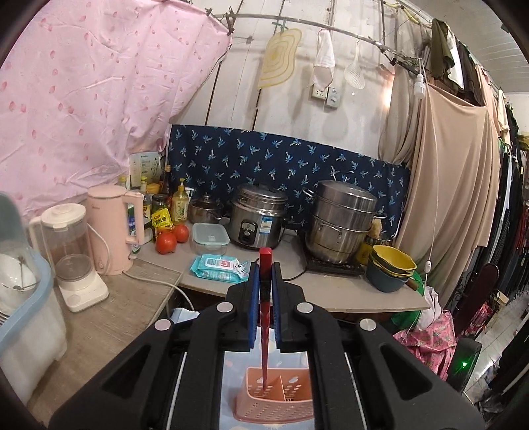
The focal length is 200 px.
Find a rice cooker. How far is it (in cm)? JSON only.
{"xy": [256, 224], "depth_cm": 84.4}
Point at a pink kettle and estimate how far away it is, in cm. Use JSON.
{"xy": [107, 202], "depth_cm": 41.3}
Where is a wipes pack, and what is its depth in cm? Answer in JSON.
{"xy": [217, 268], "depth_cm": 64.5}
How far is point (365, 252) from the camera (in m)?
0.95
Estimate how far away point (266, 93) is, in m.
1.04
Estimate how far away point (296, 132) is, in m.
1.11
